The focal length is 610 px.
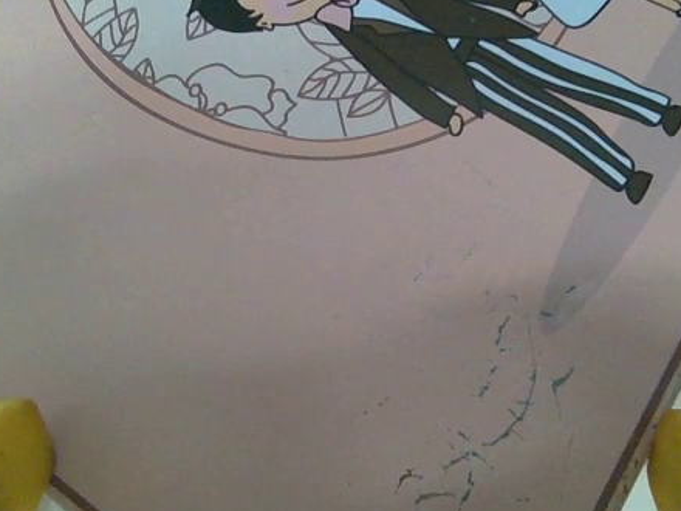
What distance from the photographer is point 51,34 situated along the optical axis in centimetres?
12.2

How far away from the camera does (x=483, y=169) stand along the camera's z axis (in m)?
0.11

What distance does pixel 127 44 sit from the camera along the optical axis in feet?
0.39

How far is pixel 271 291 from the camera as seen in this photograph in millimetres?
107

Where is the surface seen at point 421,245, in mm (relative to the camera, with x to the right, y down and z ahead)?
(14, -2, 105)

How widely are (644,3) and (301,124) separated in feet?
0.23

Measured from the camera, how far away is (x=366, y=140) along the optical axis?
0.361ft

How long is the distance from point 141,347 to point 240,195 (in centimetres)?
3.2

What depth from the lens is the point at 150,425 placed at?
103 millimetres

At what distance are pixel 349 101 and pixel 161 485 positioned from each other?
0.07 meters

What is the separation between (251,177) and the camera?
111mm

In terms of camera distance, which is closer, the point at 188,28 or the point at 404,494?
the point at 404,494

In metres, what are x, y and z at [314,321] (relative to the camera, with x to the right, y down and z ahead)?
(-0.004, 0.011, 0.105)

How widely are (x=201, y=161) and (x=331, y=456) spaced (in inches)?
2.23

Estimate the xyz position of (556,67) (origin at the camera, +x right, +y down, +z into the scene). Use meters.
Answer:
(0.040, -0.035, 0.111)

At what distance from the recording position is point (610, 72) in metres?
0.11

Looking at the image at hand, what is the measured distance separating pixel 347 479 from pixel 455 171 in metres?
0.06

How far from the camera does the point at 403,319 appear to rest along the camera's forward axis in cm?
10.3

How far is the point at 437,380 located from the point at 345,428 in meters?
0.02

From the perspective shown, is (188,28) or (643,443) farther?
(188,28)
